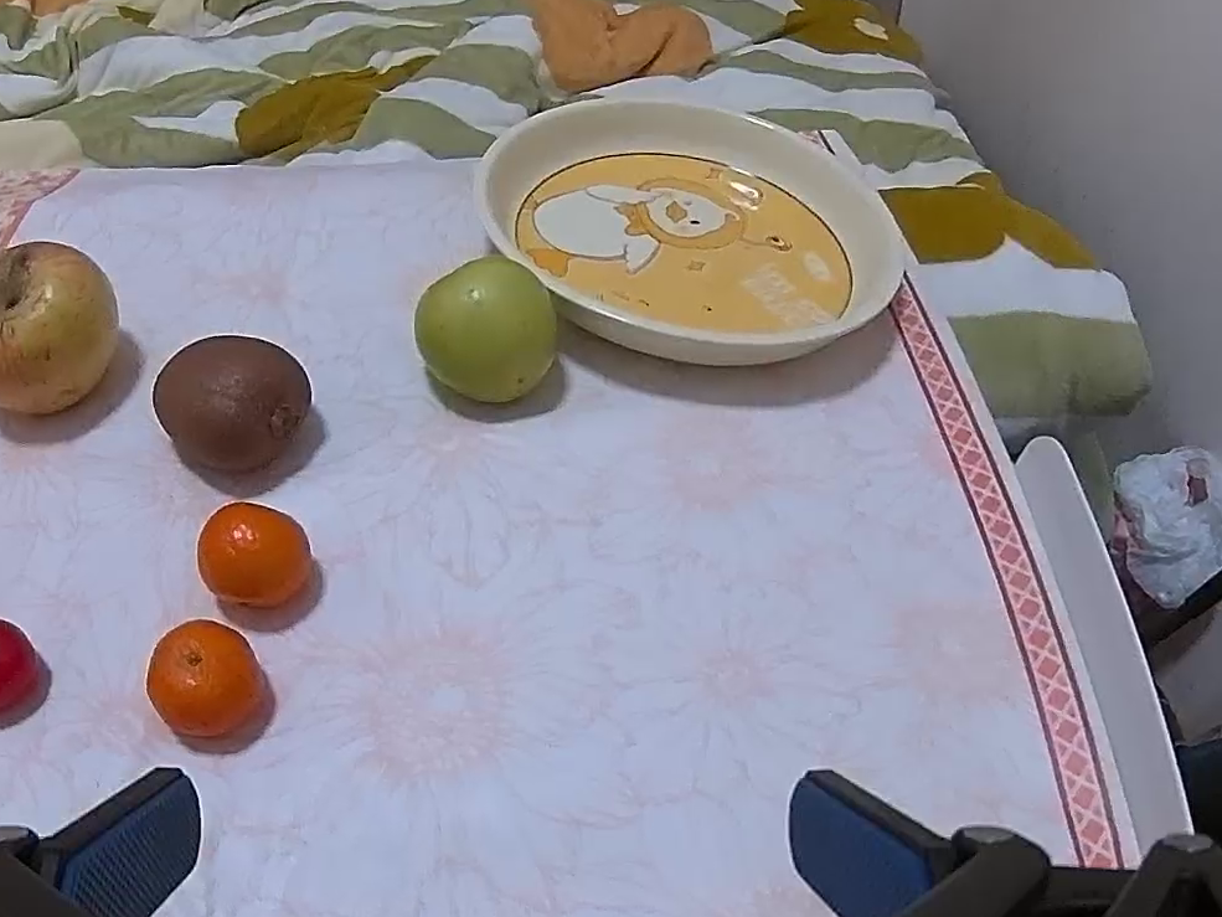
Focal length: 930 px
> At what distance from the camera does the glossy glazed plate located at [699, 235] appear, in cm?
42.6 centimeters
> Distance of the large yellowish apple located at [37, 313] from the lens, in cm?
32.0 centimeters
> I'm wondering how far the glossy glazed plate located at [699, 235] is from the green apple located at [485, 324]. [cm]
15.6 centimeters
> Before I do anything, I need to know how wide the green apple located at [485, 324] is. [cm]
5.3 centimeters
